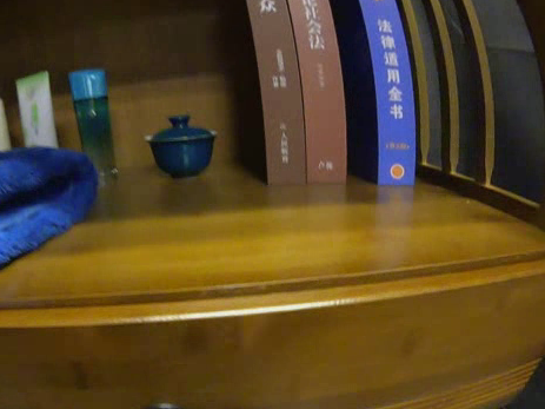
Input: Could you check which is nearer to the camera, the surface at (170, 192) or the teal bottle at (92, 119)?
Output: surface at (170, 192)
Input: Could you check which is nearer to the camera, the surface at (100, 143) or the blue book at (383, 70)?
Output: blue book at (383, 70)
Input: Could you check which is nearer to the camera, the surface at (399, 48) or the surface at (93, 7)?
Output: surface at (399, 48)
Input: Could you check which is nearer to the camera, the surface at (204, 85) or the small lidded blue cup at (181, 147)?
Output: small lidded blue cup at (181, 147)
